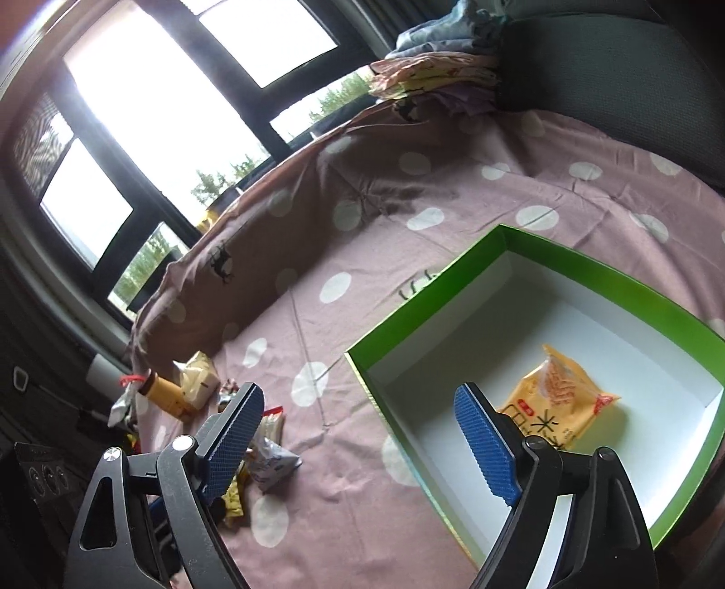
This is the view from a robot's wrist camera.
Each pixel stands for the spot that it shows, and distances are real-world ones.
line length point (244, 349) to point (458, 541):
53 cm
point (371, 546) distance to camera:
17 cm
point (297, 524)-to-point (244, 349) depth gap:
31 cm
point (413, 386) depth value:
27 cm
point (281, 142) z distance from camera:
106 cm
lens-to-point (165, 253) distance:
115 cm
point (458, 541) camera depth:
10 cm
